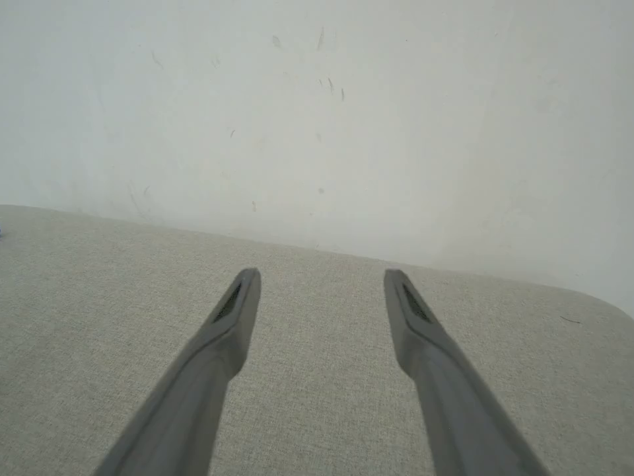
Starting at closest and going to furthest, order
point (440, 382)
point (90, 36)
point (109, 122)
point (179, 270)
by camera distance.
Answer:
point (440, 382) < point (179, 270) < point (90, 36) < point (109, 122)

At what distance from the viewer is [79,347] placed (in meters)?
0.28

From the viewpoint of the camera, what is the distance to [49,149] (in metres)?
0.66

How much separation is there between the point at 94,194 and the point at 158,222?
0.498ft

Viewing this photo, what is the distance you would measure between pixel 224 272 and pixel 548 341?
1.195 ft

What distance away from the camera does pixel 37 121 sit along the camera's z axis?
62.9cm

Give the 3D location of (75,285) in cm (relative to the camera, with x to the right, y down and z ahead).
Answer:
(-26.1, 5.2, 35.0)

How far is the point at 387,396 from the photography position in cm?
25.6

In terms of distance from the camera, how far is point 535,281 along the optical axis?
0.55 metres

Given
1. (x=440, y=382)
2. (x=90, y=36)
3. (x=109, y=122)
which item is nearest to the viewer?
(x=440, y=382)

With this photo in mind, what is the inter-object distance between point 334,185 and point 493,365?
1.156ft

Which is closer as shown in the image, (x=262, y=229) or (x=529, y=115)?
(x=529, y=115)

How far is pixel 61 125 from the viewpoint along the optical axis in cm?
62.1

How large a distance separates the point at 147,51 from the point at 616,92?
670mm

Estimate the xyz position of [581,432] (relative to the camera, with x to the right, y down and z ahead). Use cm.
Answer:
(20.7, 15.2, 24.2)

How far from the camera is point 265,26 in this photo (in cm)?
45.2

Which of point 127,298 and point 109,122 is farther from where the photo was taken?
point 109,122

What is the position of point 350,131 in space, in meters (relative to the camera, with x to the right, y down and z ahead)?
(0.051, -0.162, 0.497)

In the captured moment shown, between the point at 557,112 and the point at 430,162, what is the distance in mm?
173

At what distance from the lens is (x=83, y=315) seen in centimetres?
31.0

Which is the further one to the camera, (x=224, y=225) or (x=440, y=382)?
(x=224, y=225)

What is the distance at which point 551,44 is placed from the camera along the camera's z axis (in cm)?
38.4

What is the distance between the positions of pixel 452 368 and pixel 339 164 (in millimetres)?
481
